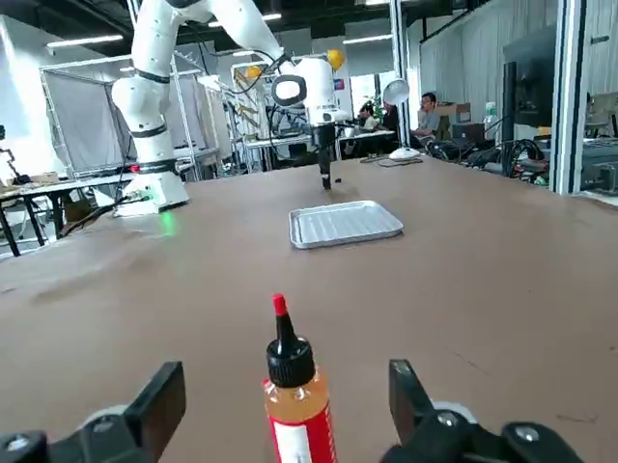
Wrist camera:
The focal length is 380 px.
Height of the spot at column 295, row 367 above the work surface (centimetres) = 9.4
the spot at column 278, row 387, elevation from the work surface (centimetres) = 8.4
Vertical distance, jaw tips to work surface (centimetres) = 11.0
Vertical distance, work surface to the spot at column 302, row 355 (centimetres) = 9.9
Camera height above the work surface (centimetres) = 20.4
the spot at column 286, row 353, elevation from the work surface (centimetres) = 10.1
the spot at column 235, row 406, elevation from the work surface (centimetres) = 0.0
